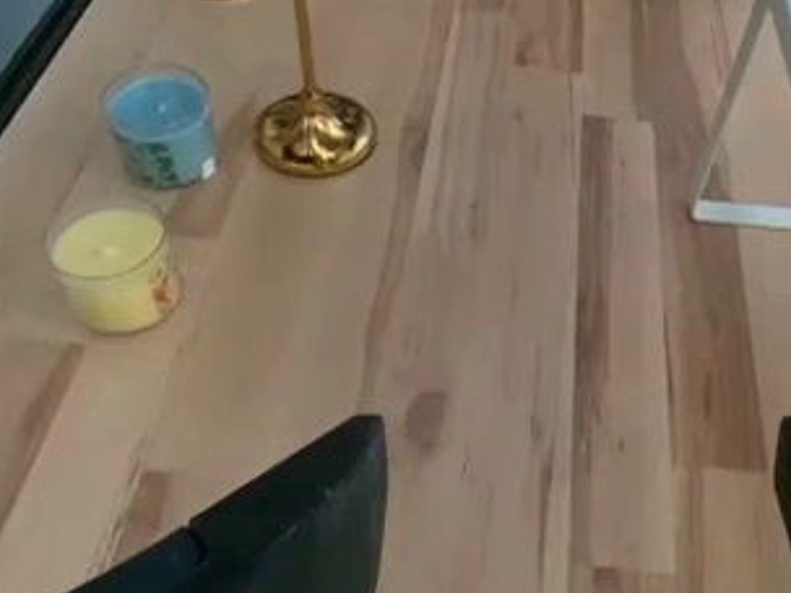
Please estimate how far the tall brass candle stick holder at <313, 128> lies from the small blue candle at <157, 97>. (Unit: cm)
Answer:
8.0
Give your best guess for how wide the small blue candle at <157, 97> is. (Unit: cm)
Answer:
4.5
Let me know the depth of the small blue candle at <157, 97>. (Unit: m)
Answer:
0.432
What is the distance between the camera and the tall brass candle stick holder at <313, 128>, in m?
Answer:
0.462
